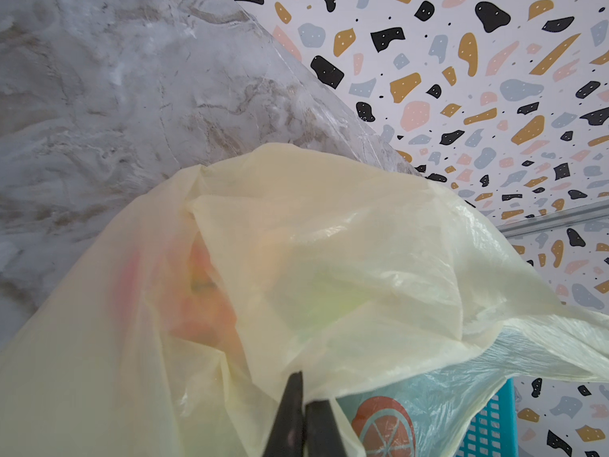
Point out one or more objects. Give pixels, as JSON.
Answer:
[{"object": "bag", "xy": [303, 254]}]

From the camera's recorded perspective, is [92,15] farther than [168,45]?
No

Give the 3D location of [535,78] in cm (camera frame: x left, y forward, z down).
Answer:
(-34.6, 40.5, -21.1)

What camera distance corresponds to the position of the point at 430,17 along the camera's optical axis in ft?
1.176

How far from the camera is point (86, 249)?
197mm

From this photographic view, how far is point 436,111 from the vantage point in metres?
0.478

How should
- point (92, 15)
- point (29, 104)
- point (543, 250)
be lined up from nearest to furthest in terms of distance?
point (29, 104) → point (92, 15) → point (543, 250)

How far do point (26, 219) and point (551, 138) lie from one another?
28.51 inches

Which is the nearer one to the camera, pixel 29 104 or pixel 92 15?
pixel 29 104

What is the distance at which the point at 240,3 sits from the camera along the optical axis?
369 millimetres

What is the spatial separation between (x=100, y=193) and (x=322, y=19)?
0.346m

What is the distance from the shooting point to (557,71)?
39.1 centimetres

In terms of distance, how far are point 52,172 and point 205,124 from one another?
131 millimetres

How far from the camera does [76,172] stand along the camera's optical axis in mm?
205

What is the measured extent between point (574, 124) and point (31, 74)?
0.715 metres

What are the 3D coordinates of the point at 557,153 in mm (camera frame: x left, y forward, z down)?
(-489, 516, -135)

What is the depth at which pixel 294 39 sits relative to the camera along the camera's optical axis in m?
0.402

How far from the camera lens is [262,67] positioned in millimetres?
352
